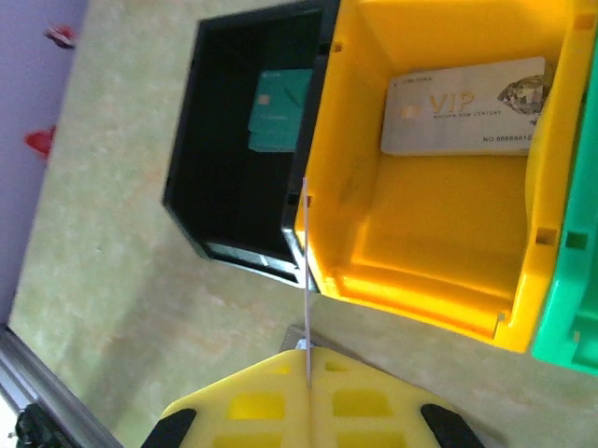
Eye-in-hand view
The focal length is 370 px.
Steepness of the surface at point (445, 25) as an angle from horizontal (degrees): 83 deg
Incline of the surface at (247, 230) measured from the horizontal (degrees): 8 deg
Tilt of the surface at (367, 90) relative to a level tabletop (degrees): 87 deg
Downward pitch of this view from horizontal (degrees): 58 deg
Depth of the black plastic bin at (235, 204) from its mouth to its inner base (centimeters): 7.6 centimetres
